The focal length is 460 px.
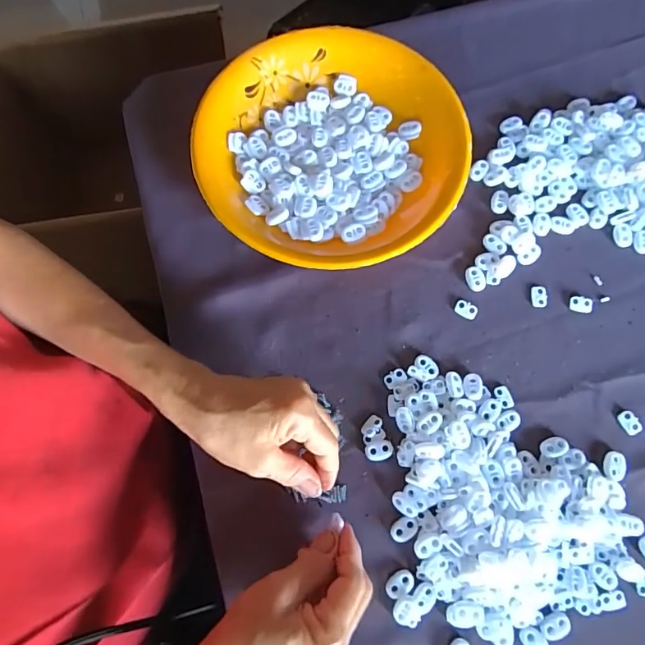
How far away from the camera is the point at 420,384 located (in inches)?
15.22

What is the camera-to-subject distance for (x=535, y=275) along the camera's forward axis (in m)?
0.41

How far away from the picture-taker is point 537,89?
18.59 inches

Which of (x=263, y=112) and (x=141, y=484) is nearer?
(x=141, y=484)

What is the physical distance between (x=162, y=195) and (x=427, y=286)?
262 mm

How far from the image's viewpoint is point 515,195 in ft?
1.41

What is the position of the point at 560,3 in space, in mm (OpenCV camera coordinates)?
(258, -345, 496)

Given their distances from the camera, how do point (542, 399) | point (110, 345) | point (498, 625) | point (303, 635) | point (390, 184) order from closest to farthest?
point (303, 635) → point (110, 345) → point (498, 625) → point (542, 399) → point (390, 184)

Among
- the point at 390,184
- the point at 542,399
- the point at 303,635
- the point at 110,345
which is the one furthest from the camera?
the point at 390,184

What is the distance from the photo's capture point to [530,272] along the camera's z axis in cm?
41.5

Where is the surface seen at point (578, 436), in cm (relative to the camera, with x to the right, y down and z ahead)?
(21.1, 9.4, 37.6)

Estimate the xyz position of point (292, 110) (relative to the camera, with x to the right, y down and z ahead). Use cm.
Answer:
(-3.0, -20.9, 45.2)

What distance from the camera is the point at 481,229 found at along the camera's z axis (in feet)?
1.40

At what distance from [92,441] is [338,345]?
202 mm

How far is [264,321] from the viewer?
1.320ft

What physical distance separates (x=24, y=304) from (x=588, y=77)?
0.56 meters

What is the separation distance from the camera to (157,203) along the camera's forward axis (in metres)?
0.43

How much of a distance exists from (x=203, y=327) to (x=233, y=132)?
0.19 m

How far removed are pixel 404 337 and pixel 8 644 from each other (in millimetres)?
324

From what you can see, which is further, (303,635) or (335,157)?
(335,157)

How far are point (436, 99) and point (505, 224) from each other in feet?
0.44

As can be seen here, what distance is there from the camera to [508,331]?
403mm

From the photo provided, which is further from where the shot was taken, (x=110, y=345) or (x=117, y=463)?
(x=117, y=463)
